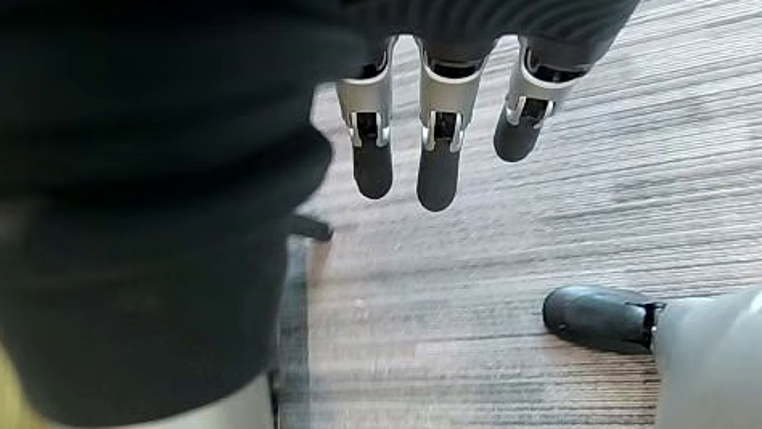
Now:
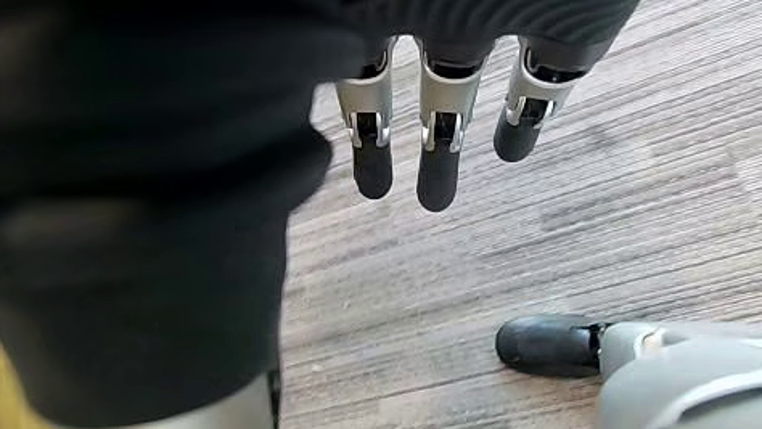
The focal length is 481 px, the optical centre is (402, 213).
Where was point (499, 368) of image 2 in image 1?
[541, 332]
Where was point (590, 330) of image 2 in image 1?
[646, 308]
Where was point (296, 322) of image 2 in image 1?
[346, 255]
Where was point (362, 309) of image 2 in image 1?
[411, 253]
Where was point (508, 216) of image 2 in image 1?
[579, 180]
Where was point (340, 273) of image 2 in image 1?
[393, 215]
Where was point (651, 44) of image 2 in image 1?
out of view
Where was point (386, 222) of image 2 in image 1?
hidden
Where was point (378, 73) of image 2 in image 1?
on the gripper
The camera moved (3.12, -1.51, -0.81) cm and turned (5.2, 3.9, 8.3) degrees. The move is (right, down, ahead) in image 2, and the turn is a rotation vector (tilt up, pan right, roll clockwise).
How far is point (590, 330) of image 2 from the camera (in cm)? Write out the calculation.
Match in image 1: (646, 308)
Lens distortion: small
Corrected for the turn = (646, 308) rotated by (-5.2, -3.9, -8.3) degrees = (624, 317)
Parallax in x = 624 - 590 = 34 px
Pixels from centre = 624 - 402 = 222 px
Depth = (focal length * move right - pixels from centre * move ahead) / parallax = (481 * 3.12 - 222 * (-0.81)) / 34 = (1500.72 - (-179.82)) / 34 = 1680.54 / 34 = 49.4 cm
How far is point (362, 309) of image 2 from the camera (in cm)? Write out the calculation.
Match in image 1: (411, 253)
Lens distortion: small
Corrected for the turn = (411, 253) rotated by (-5.2, -3.9, -8.3) degrees = (387, 298)
Parallax in x = 387 - 362 = 25 px
Pixels from centre = 387 - 402 = -15 px
Depth = (focal length * move right - pixels from centre * move ahead) / parallax = (481 * 3.12 - (-15) * (-0.81)) / 25 = (1500.72 - 12.15) / 25 = 1488.57 / 25 = 59.5 cm
